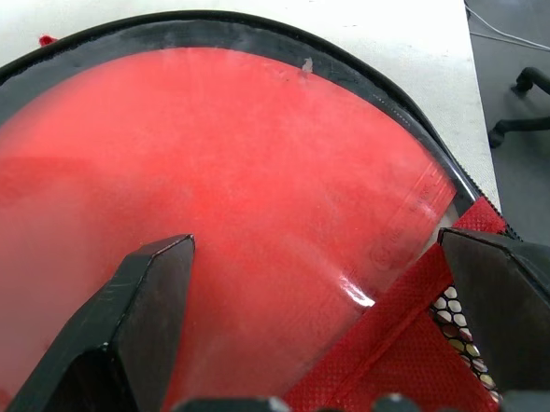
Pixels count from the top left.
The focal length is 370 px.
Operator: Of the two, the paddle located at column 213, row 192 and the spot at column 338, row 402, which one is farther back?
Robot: The paddle located at column 213, row 192 is more distant.
